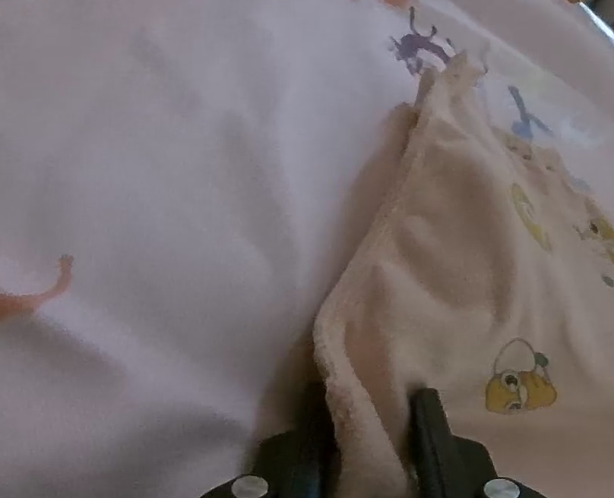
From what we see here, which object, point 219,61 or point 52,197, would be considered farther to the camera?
point 219,61

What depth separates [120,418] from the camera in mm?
86

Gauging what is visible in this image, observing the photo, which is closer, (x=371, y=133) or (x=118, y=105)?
(x=118, y=105)

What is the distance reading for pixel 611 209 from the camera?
290mm

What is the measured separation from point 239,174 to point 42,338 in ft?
0.253

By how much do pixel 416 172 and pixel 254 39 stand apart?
0.323 ft

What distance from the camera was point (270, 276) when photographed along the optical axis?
0.406 ft

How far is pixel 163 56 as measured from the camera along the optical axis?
6.35 inches

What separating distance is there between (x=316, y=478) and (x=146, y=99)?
12.3cm

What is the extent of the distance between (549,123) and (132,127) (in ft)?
1.030

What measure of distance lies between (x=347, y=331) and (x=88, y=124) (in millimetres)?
96

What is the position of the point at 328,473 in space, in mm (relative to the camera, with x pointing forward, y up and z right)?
(91, -47, 4)

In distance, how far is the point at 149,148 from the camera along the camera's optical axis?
0.432 feet

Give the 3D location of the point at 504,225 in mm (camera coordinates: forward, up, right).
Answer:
(152, 9, 68)

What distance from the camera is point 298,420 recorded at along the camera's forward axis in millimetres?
103

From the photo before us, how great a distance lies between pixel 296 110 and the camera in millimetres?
177

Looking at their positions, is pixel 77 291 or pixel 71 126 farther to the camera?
pixel 71 126

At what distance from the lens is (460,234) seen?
0.150 m

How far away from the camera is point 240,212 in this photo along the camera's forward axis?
13.3cm

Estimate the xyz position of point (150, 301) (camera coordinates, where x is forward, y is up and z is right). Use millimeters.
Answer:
(105, -12, -37)

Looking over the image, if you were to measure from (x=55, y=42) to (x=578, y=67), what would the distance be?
21.52 inches

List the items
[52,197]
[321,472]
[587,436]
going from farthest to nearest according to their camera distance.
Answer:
1. [587,436]
2. [52,197]
3. [321,472]

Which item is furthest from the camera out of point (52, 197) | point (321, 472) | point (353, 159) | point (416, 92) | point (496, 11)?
point (496, 11)
